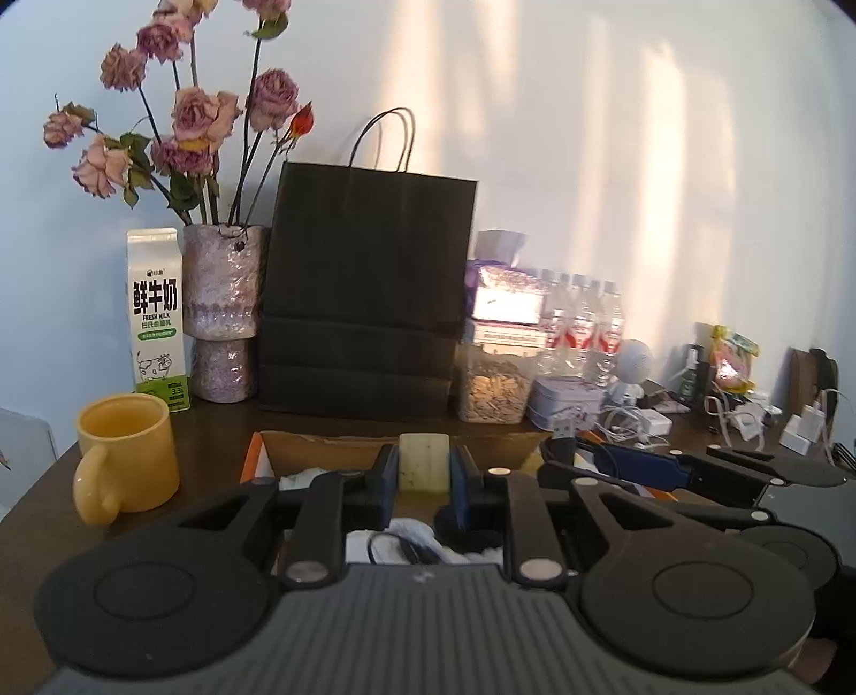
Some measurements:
What does the black paper bag measure across? A rough figure will do.

Probably around 26 cm.

Can you tell me whether the yellow mug or the black paper bag is closer to the camera?

The yellow mug, it seems.

Compare the depth of the pale yellow eraser and the open cardboard box; which is closer to the camera?

The pale yellow eraser is closer to the camera.

How far does the milk carton lie from the point of view of this shot? A rough figure will do.

Close to 41 cm.

